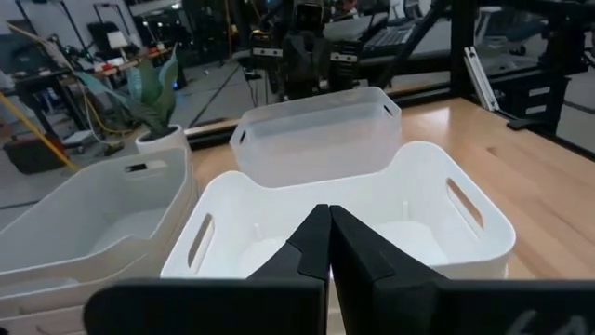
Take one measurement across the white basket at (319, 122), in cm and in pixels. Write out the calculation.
Real size ~ 19.0 cm
Edges: (234, 153), (400, 124)
Apparent size = sqrt((400 - 234)**2 + (153 - 124)**2) = 169 px
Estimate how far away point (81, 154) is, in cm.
342.7
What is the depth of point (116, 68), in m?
3.65
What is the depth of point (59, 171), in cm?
324.4
